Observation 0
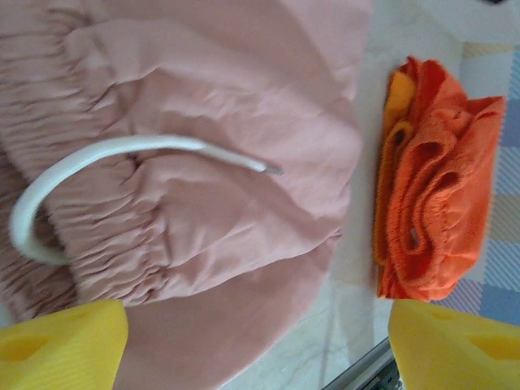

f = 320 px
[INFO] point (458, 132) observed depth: 357 mm
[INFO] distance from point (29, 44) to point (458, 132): 394 mm
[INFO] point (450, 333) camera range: 69 mm
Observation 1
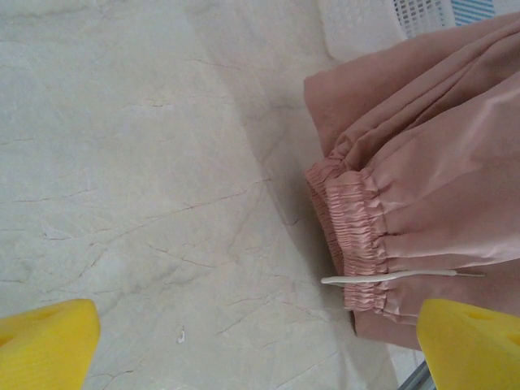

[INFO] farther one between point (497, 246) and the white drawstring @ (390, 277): the white drawstring @ (390, 277)
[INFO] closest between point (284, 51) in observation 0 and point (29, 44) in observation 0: point (29, 44) in observation 0
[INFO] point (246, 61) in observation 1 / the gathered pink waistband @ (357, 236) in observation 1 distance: 199 mm
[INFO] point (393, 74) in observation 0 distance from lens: 372 mm
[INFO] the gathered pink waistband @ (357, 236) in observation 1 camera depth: 260 mm
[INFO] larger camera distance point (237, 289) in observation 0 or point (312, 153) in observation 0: point (312, 153) in observation 0
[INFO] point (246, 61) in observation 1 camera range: 317 mm
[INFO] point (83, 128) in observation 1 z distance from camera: 197 mm
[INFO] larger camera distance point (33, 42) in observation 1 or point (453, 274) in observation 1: point (453, 274) in observation 1
